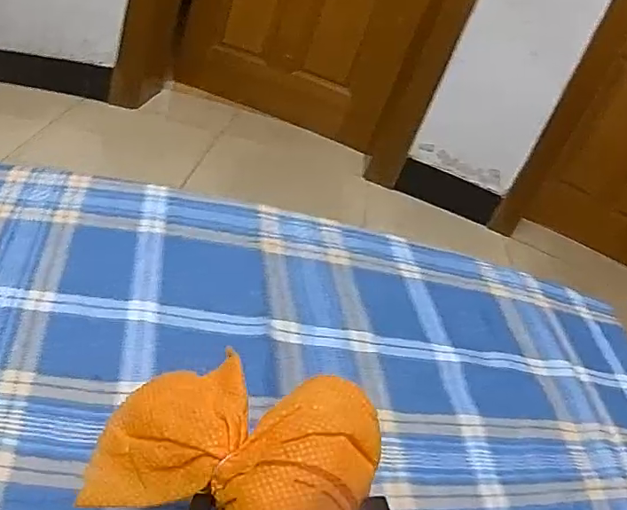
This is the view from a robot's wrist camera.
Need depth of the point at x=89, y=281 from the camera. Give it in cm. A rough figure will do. Its depth is about 24cm.
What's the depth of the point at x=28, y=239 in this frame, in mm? The depth is 249mm.
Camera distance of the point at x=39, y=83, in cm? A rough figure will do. 169cm.
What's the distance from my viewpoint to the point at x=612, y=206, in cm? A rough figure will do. 194cm or so.
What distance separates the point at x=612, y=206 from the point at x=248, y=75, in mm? That's roughly 1466mm.
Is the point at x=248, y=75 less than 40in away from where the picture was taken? Nope.
